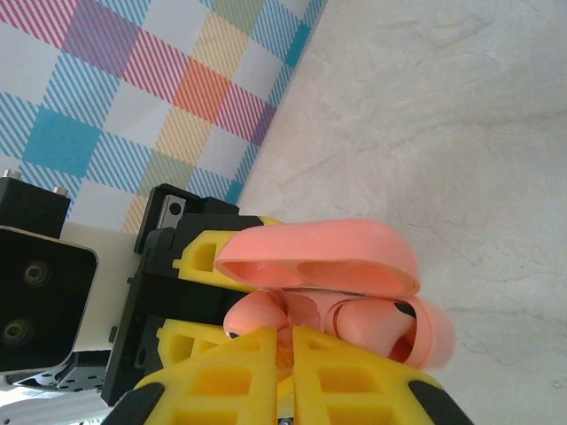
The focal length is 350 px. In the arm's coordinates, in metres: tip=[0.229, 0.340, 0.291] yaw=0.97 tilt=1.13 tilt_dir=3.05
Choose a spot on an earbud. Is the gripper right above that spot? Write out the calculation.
Earbud: pixel (261, 312)
Where the gripper would land: (548, 366)
Gap right in the picture ~ -0.005 m
Gap up in the picture ~ 0.010 m
Picture right, in the arm's axes = (cos(yaw), sin(yaw)) = (cos(0.97), sin(0.97)) = (0.565, 0.825)
Picture up, in the arm's axes = (-sin(yaw), cos(yaw)) = (-0.825, 0.565)
Move = gap right * picture right + gap up * picture up = -0.005 * (0.565, 0.825) + 0.010 * (-0.825, 0.565) = (-0.011, 0.002) m
Target = tip + move = (0.229, 0.340) + (-0.011, 0.002) = (0.218, 0.342) m
Distance to move = sqrt((-0.011)**2 + 0.002**2) = 0.011 m
Lined up (within 0.02 m)? 0.011 < 0.02, so yes
